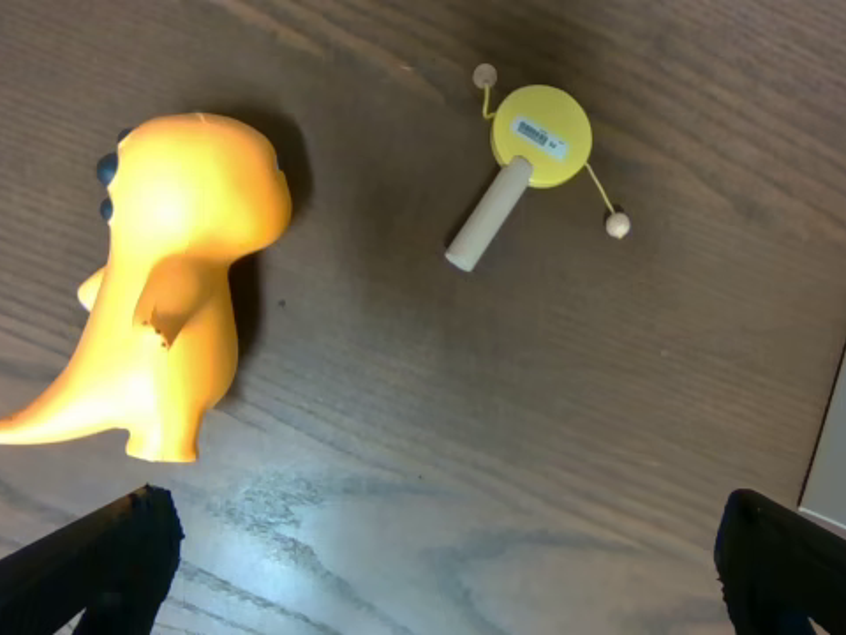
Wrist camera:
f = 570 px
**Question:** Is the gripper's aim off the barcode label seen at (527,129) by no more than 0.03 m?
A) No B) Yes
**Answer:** A) No

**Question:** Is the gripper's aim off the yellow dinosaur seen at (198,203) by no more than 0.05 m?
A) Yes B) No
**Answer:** B) No

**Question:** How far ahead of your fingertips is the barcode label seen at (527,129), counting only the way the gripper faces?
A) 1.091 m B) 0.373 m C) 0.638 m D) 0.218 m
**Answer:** D) 0.218 m

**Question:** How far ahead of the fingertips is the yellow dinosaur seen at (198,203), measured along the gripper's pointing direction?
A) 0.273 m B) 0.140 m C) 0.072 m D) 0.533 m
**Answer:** B) 0.140 m

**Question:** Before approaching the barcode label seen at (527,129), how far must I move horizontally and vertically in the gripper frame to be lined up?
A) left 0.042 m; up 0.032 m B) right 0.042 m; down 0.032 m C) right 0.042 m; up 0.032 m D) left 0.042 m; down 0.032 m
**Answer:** C) right 0.042 m; up 0.032 m

